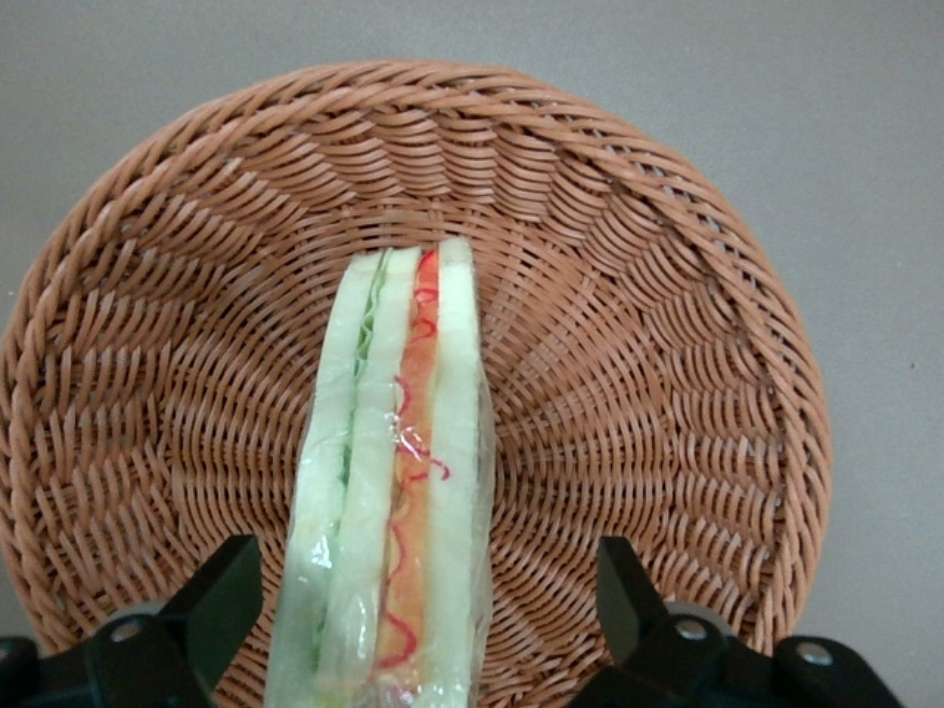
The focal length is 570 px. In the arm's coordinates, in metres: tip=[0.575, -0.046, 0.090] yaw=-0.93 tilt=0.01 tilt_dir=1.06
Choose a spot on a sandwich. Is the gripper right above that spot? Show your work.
Sandwich: pixel (398, 488)
Going straight down, the gripper lands at: (433, 544)
Gap right in the image ≈ -0.008 m
Gap up in the image ≈ 0.020 m
Image right, in the arm's axes = (cos(yaw), sin(yaw)) = (cos(-0.93), sin(-0.93)) = (0.598, -0.802)
Image up, in the arm's axes = (-sin(yaw), cos(yaw)) = (0.802, 0.598)
Move = gap right · image right + gap up · image up = -0.008 · (0.598, -0.802) + 0.020 · (0.802, 0.598) = (0.011, 0.018) m
New position = tip + move = (0.575, -0.046) + (0.011, 0.018) = (0.586, -0.028) m
Distance to move = √(0.011² + 0.018²) = 0.021 m
Lined up (within 0.02 m)? 0.021 ≥ 0.02, so no
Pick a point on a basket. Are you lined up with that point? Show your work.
Basket: pixel (634, 338)
Going straight down, the gripper lands at: (433, 544)
Gap right in the image ≈ 0.078 m
Gap up in the image ≈ 0.049 m
Image right, in the arm's axes = (cos(yaw), sin(yaw)) = (cos(-0.93), sin(-0.93)) = (0.598, -0.802)
Image up, in the arm's axes = (-sin(yaw), cos(yaw)) = (0.802, 0.598)
Move = gap right · image right + gap up · image up = 0.078 · (0.598, -0.802) + 0.049 · (0.802, 0.598) = (0.086, -0.033) m
New position = tip + move = (0.575, -0.046) + (0.086, -0.033) = (0.661, -0.079) m
Distance to move = √(0.086² + (-0.033)²) = 0.092 m
Lined up (within 0.02 m)? 0.092 ≥ 0.02, so no
